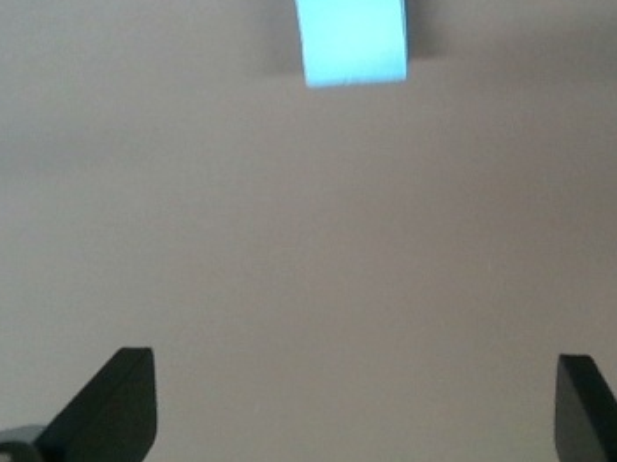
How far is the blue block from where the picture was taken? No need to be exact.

38 cm

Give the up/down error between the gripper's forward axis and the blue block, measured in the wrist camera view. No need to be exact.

Up 12 cm

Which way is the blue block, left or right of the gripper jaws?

Left

